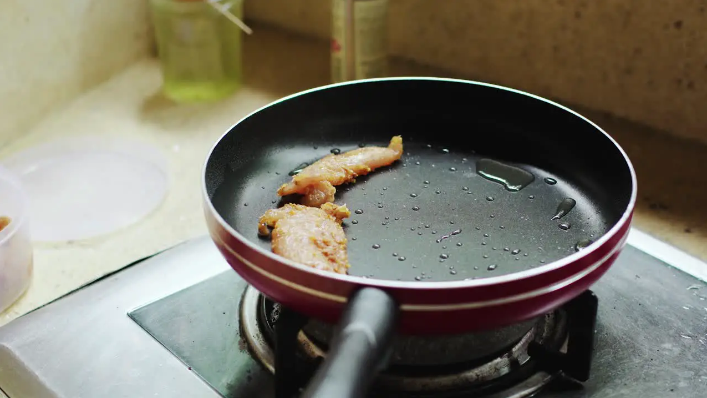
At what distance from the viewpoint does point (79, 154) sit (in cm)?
100

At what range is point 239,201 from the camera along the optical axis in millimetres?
680

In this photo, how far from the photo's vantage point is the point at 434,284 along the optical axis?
1.45 ft

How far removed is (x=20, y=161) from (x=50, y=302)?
1.27 feet

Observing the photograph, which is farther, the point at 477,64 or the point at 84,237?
the point at 477,64

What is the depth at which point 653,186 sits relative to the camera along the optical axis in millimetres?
911

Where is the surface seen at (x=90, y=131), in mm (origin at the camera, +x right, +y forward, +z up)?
(-419, 1068, 108)

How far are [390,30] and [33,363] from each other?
85 cm

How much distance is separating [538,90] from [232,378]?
0.75 metres

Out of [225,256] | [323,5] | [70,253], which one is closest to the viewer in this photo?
[225,256]

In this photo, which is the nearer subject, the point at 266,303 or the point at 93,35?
the point at 266,303

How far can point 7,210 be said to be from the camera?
0.73 metres

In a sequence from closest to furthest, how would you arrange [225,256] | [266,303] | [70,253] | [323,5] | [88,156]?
1. [225,256]
2. [266,303]
3. [70,253]
4. [88,156]
5. [323,5]

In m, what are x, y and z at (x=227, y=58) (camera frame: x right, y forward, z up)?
(-0.22, 1.15, 0.24)

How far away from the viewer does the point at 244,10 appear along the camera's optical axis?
4.69ft

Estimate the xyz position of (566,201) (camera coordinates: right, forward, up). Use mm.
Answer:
(216, 680, -3)

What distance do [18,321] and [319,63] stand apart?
2.56 ft

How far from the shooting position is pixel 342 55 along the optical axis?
104 cm

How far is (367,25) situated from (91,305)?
58 centimetres

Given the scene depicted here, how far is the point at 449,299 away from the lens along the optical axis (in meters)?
0.45

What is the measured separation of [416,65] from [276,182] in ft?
1.91

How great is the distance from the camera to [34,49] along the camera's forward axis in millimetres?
1007

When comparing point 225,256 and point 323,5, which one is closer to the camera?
point 225,256
